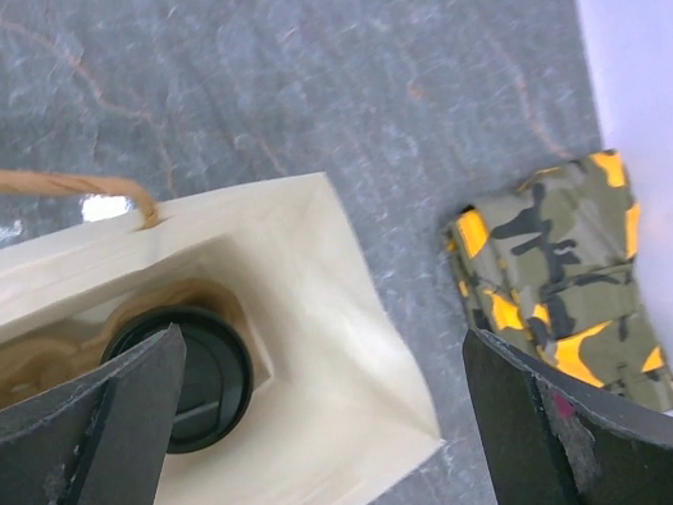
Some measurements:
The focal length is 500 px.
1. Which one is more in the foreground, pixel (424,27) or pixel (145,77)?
pixel (145,77)
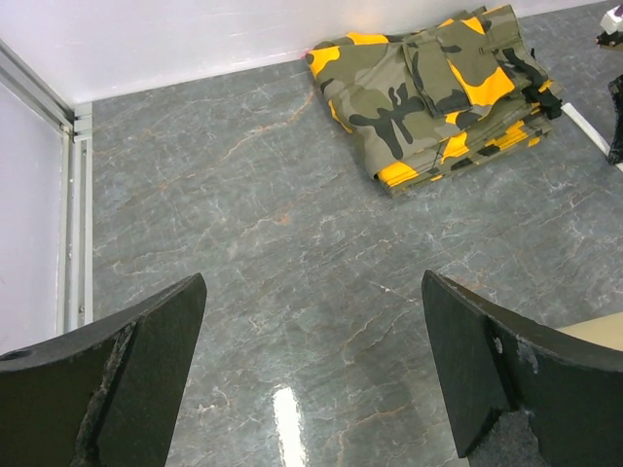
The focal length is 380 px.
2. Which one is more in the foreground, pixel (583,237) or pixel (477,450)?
pixel (477,450)
